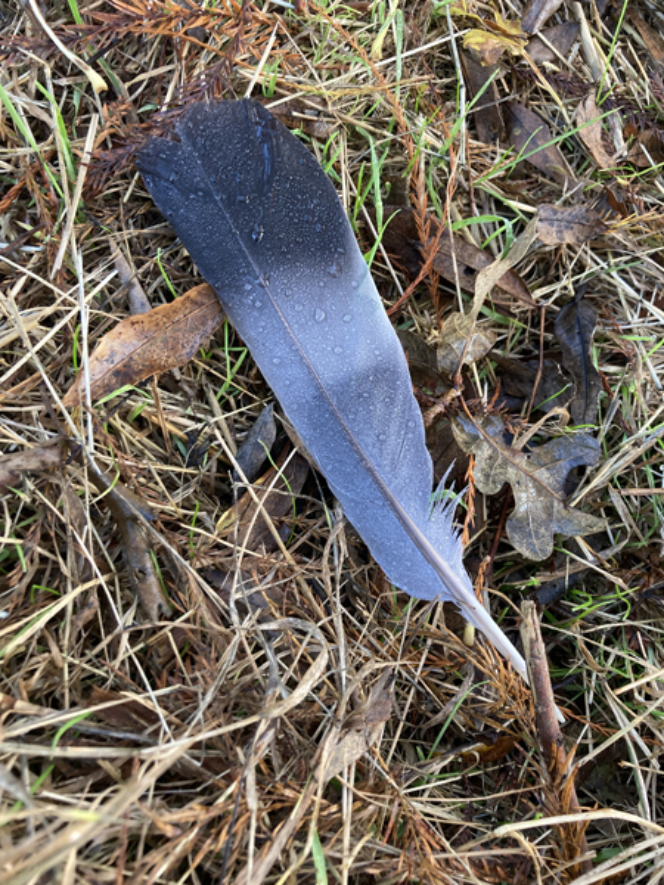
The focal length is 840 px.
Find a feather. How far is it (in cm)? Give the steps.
Pixel: (316, 331)
Endpoints: (196, 105), (524, 676)
Span in pixels = √((524 − 196)² + (676 − 105)²) = 659 px
True span ≈ 14.9 cm
Distance = focal length × true span ÷ span in pixels = 840 × 14.9 ÷ 659 = 19.0 cm
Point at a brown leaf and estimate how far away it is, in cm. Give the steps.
Pixel: (151, 342)
Endpoints: (62, 400), (219, 301)
Span in pixels = √((219 − 62)² + (400 − 301)²) = 186 px
True span ≈ 4.2 cm
Distance = focal length × true span ÷ span in pixels = 840 × 4.2 ÷ 186 = 19.0 cm
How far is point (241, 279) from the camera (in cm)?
19.1
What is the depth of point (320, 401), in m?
0.187
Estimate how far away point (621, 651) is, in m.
0.201
